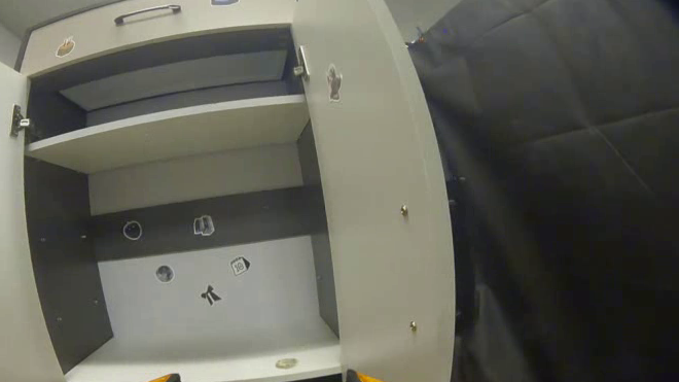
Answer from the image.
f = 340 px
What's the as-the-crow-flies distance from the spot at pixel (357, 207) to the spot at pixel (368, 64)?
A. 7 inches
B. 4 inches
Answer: A
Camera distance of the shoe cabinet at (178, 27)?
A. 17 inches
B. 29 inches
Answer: A
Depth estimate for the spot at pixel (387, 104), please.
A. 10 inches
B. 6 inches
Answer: A
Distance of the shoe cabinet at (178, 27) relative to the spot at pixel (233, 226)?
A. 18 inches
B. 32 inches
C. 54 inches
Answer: A
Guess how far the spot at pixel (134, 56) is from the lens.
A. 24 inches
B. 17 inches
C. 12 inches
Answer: B
